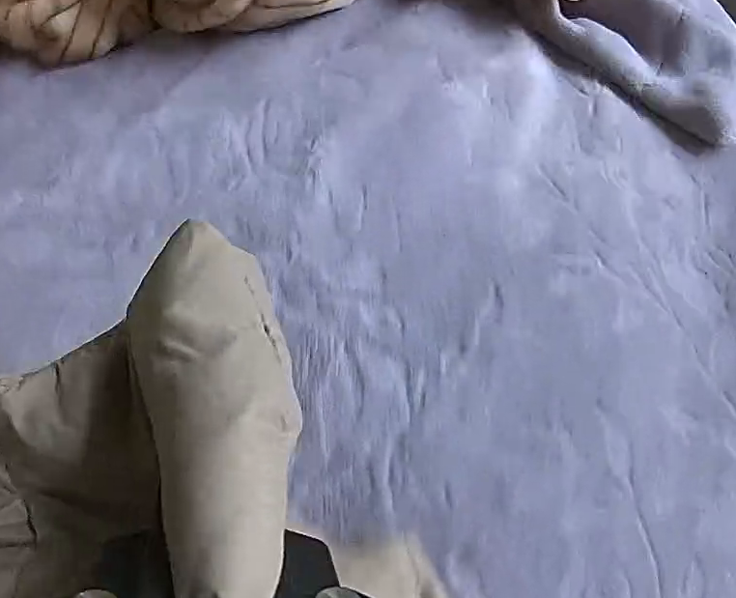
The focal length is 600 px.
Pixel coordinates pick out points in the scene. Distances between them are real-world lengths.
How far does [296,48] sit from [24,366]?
0.723ft

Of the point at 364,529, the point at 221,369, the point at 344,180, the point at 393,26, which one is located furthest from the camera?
the point at 393,26

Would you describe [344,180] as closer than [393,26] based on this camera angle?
Yes

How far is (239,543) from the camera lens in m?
0.079

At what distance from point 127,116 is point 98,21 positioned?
0.330 feet

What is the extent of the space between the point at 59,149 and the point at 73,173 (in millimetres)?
28

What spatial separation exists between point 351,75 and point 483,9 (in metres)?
0.111

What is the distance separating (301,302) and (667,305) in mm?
153

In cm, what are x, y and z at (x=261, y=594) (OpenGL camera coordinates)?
(-1.3, -4.2, -7.6)

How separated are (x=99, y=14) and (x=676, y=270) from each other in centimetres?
36.1

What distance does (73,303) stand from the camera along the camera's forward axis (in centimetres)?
22.4

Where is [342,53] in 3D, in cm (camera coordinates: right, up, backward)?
(-0.8, 13.2, -30.4)

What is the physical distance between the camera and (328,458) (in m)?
0.200

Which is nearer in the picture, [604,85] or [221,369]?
[221,369]

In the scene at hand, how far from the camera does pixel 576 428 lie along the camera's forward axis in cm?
20.4

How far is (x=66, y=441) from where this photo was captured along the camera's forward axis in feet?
0.403

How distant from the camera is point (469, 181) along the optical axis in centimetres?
25.8

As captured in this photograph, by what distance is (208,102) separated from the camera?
0.948ft

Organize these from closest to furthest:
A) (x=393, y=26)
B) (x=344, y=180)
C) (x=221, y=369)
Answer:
(x=221, y=369) < (x=344, y=180) < (x=393, y=26)

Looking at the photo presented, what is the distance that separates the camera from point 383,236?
0.793 ft

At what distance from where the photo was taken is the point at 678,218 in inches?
9.90

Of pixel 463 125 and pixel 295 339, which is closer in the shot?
pixel 295 339

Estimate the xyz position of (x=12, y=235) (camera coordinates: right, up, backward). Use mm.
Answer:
(-167, 33, -245)
